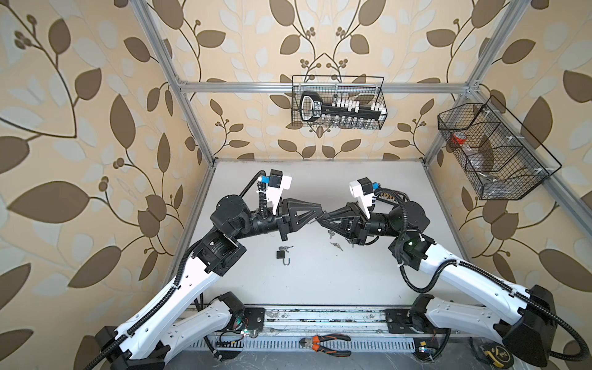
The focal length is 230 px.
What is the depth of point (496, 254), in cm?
82.0
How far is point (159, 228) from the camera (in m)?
0.856
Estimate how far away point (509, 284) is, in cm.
43.3
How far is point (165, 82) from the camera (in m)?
0.897
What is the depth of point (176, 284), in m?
0.429
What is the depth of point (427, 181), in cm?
115.0
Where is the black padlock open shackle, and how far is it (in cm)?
(280, 254), 89.7 cm
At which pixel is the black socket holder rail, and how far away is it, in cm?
(312, 108), 86.0 cm
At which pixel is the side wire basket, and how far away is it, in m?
(496, 153), 0.777 m
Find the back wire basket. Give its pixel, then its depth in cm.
(331, 101), 82.9 cm
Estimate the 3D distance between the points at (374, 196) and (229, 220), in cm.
32.4
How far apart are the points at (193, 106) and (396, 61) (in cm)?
88.2
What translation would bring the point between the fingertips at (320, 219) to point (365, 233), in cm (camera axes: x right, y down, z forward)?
10.0, 2.6, -2.8
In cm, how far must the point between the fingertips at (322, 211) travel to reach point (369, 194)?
11.5
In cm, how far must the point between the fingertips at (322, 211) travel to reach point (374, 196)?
12.8
